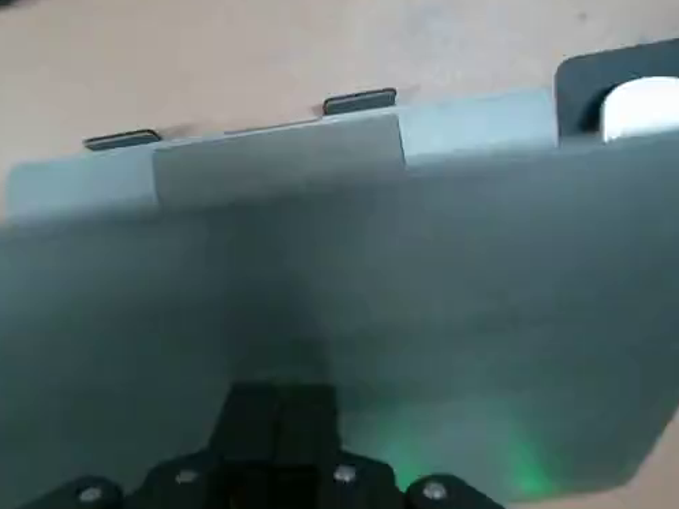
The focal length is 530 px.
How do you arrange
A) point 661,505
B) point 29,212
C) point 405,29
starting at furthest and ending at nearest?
point 661,505
point 405,29
point 29,212

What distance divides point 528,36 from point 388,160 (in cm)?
11.2

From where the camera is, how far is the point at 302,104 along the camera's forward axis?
1.002 feet

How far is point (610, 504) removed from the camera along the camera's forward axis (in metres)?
0.388

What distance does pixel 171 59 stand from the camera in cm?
29.5

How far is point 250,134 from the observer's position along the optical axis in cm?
28.3

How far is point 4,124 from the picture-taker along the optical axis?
299mm

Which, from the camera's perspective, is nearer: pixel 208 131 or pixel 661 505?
pixel 208 131

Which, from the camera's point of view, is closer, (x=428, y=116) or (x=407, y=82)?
(x=428, y=116)

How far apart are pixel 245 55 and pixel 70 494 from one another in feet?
0.843

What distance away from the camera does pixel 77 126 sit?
0.302 m

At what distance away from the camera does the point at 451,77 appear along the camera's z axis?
306 millimetres

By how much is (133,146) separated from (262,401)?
202mm

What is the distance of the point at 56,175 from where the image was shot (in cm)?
27.8

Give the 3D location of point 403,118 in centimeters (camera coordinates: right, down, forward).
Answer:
(3.4, -7.3, 28.5)

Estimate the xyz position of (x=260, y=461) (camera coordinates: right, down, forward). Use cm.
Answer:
(-1.7, 4.4, 11.0)

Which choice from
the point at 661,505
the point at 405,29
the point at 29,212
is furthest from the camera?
the point at 661,505

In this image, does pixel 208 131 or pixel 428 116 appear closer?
pixel 428 116

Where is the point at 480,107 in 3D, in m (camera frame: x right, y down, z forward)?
(0.075, -0.079, 0.287)

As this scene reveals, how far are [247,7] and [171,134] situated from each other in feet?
0.275

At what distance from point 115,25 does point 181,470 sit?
0.271 meters

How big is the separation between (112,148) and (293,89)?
0.350 ft

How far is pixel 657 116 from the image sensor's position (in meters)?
0.296
